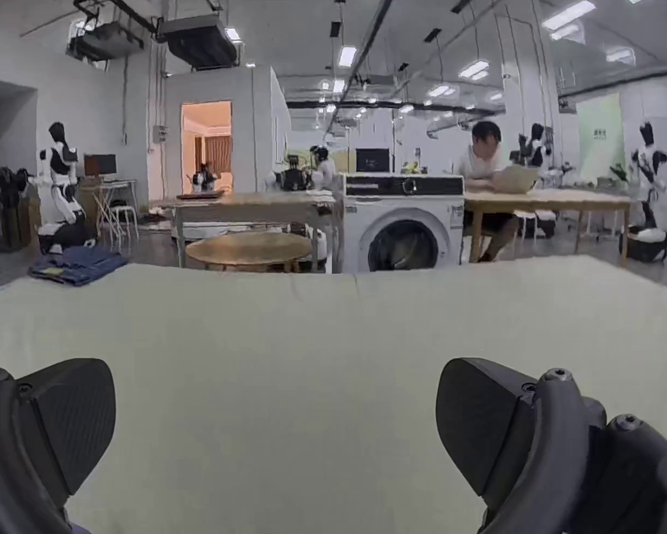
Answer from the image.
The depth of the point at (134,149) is 4.66 m.
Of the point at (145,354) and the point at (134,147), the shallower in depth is the point at (145,354).
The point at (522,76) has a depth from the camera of 4.90 m.
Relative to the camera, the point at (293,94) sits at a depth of 7.62 m.
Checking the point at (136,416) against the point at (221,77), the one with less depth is the point at (136,416).
